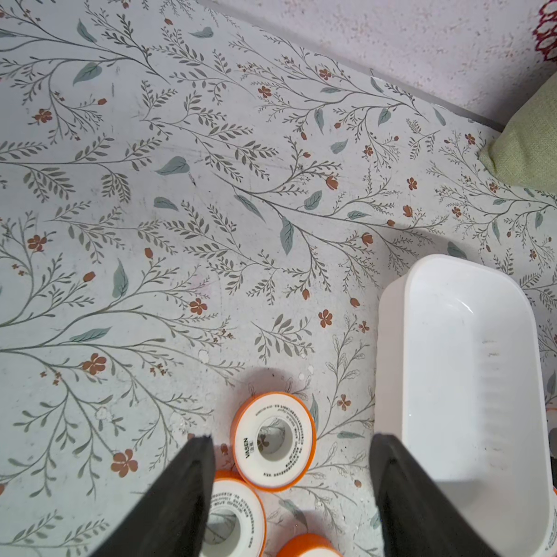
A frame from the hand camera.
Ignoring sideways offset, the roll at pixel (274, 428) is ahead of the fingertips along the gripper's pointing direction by 13.1cm.
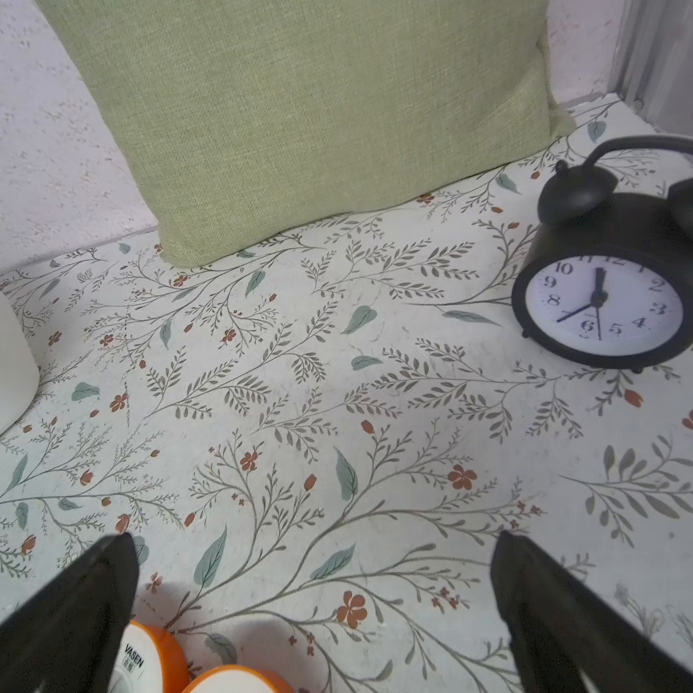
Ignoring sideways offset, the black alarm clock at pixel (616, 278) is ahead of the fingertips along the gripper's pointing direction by 13.0cm.
